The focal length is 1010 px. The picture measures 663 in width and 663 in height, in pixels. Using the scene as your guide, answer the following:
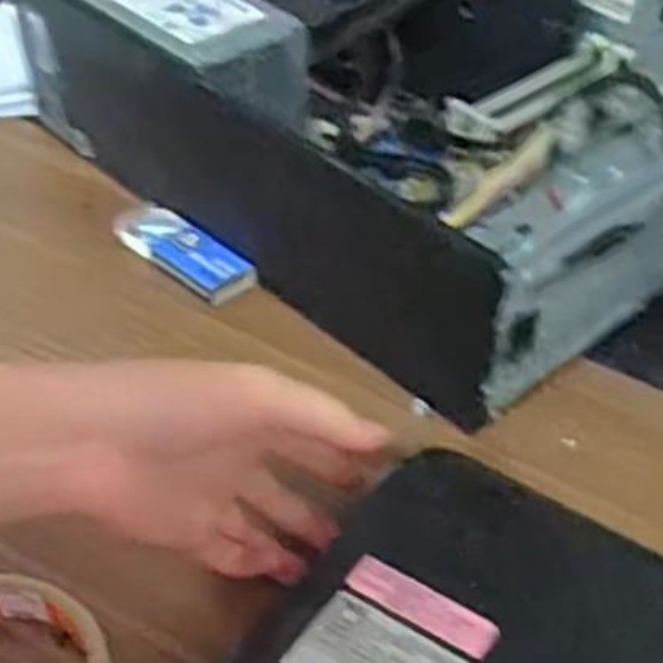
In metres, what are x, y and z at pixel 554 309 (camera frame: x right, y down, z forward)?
(0.112, -0.010, 0.511)

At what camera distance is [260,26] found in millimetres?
573

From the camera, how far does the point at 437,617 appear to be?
1.181 ft

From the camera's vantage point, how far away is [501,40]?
27.15 inches

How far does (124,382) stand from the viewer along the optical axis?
324 mm

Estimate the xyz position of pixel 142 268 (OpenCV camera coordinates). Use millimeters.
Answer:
(-104, -32, 581)

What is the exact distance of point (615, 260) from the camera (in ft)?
1.702

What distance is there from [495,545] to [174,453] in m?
0.134

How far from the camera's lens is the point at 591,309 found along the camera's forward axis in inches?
20.57

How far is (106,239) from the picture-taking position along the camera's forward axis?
1.948ft

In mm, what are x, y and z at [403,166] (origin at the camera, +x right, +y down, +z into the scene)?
(43, -92, 603)

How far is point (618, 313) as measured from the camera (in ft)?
1.746

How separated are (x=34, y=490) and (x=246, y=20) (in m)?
0.333

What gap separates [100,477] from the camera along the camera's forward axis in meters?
0.332
